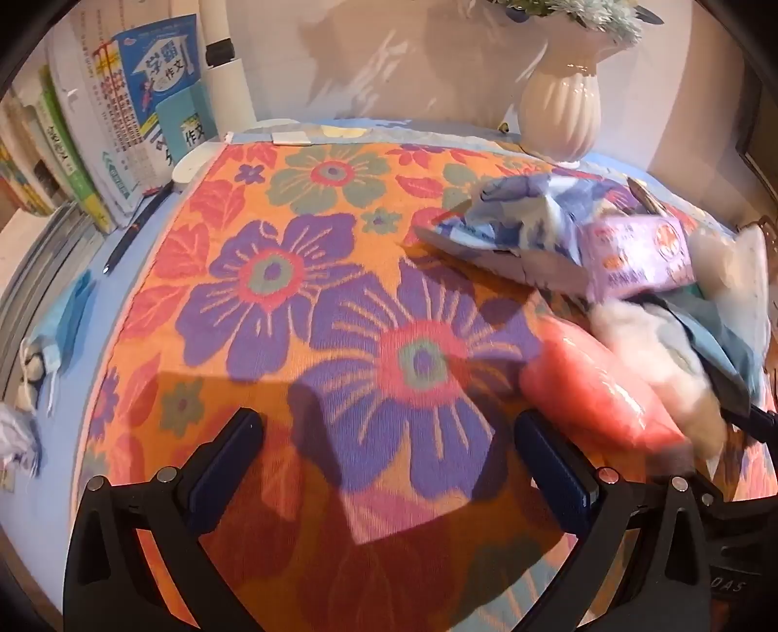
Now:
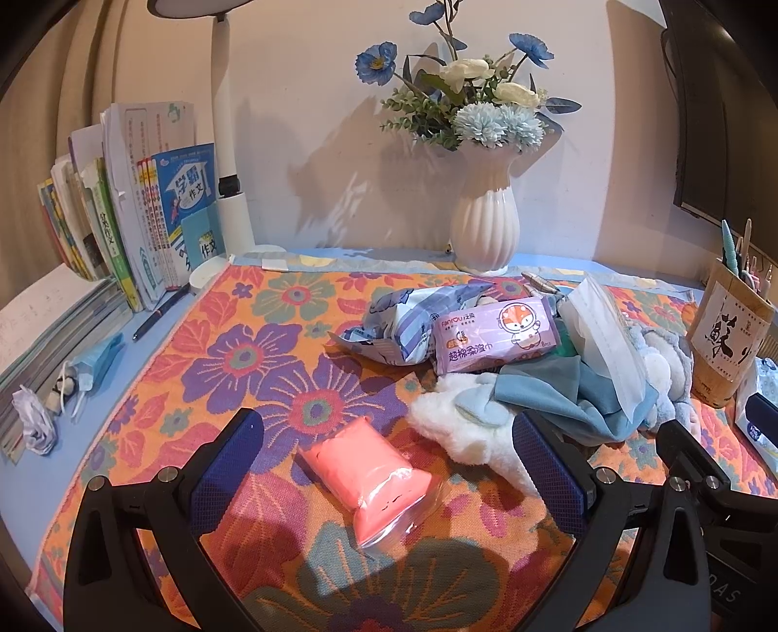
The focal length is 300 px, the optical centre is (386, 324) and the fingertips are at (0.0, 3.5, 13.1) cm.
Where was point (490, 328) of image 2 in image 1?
[648, 249]
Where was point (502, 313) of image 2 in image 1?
[656, 232]
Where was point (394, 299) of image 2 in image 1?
[534, 186]
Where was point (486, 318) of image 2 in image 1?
[644, 236]
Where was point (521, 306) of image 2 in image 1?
[669, 226]
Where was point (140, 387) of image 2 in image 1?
[118, 352]
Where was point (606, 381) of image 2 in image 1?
[737, 341]
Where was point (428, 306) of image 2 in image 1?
[564, 201]
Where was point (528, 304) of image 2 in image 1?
[673, 226]
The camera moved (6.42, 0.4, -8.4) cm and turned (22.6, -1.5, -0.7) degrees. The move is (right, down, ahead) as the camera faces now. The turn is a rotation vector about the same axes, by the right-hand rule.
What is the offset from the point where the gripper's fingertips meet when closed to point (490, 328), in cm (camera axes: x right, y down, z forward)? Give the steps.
In image 1: (648, 249)
Lens distortion: too large to triangulate
Depth by eye ≈ 18.7 cm
Right of the camera ≈ 6.8 cm
Down from the camera ≈ 0.2 cm
Offset = (right, down, depth) - fingertips = (6.8, 0.2, 18.7) - (0.0, 3.5, 13.1) = (6.8, -3.3, 5.6) cm
Between the fingers? no
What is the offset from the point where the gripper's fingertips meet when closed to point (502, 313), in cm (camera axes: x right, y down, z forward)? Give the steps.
In image 1: (656, 232)
Lens distortion: too large to triangulate
Depth by eye ≈ 19.2 cm
Right of the camera ≈ 7.9 cm
Down from the camera ≈ -0.8 cm
Offset = (right, down, depth) - fingertips = (7.9, -0.8, 19.2) - (0.0, 3.5, 13.1) = (7.9, -4.3, 6.1) cm
Between the fingers? no
